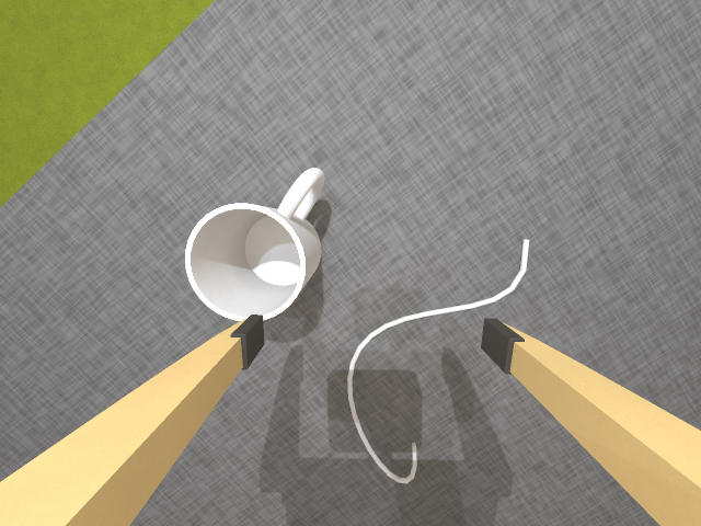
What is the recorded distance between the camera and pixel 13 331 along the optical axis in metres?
0.235

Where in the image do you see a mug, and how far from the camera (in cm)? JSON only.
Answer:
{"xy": [256, 253], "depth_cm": 22.0}

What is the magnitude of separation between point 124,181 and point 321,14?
0.687ft

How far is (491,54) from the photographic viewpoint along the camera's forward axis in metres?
0.200

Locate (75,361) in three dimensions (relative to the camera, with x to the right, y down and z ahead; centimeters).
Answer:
(-26.1, 9.3, 24.0)

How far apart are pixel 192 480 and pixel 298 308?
0.218 metres

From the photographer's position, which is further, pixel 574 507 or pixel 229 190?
pixel 574 507

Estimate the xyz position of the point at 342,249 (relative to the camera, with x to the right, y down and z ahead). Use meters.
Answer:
(-0.007, -0.012, 0.224)

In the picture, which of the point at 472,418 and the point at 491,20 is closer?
the point at 491,20

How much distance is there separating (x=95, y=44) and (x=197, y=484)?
4.811 feet

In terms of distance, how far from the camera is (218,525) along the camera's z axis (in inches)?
10.61

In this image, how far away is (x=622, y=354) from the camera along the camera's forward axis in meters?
0.240

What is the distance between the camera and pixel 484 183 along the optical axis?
0.705 feet

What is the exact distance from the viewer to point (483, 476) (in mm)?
261

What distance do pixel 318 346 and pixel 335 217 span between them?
0.397ft

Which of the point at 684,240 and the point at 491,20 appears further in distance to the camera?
the point at 684,240

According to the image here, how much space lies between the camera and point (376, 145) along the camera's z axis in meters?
0.210

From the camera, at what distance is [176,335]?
236 millimetres
